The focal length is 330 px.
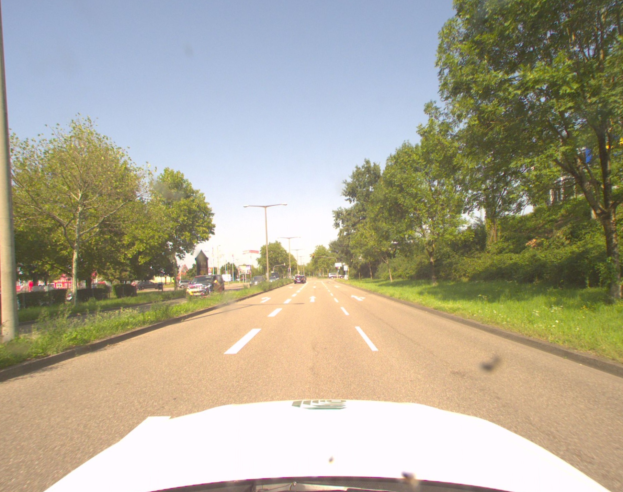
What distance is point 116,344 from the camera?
24.9ft

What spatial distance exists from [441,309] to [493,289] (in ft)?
21.1

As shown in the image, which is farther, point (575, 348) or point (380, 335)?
point (380, 335)

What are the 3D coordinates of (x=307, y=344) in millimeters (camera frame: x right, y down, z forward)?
(-105, 2156, 7185)

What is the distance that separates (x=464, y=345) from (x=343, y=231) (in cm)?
5304

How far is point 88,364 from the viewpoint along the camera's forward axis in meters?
5.99

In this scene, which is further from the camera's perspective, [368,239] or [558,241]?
[368,239]

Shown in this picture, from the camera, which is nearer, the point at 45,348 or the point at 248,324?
the point at 45,348

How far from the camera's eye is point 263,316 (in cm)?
1259

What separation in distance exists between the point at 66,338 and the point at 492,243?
93.3ft

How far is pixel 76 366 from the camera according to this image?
5.79 m

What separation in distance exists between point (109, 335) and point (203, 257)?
37083 millimetres

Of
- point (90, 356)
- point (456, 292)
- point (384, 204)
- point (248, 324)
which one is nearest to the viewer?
point (90, 356)

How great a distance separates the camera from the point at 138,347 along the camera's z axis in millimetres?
7320

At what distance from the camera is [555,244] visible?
1964cm

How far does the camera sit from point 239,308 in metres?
15.6

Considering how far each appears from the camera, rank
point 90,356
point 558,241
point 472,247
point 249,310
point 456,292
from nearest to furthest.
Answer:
point 90,356, point 249,310, point 456,292, point 558,241, point 472,247

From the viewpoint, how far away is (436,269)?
1182 inches

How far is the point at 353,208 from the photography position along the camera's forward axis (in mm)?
64521

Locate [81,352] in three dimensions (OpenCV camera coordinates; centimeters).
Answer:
(-467, 214, 664)

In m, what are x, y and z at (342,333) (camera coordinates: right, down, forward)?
(0.79, 2.23, 8.39)

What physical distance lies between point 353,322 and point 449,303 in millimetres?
5031

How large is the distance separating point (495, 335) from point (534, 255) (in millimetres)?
14052
